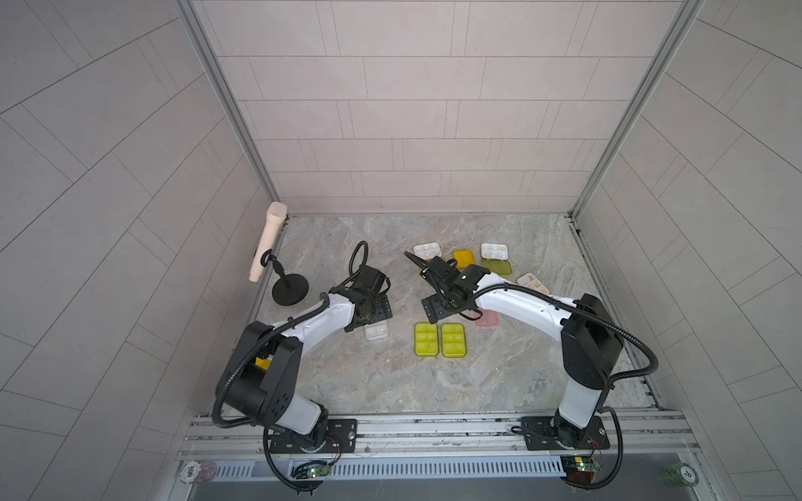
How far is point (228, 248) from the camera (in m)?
0.90
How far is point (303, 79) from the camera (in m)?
0.88
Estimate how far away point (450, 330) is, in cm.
91.8
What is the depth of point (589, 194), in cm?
117.1
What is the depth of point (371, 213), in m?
1.26
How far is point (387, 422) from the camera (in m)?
0.77
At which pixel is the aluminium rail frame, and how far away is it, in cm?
(381, 437), 74.3 cm
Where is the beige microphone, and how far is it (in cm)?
(277, 211), 79.4 cm
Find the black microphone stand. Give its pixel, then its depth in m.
(291, 287), 1.013 m
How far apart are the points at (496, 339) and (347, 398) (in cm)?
44.2
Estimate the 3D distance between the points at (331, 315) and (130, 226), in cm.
44.3
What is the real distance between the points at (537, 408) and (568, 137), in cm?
82.9
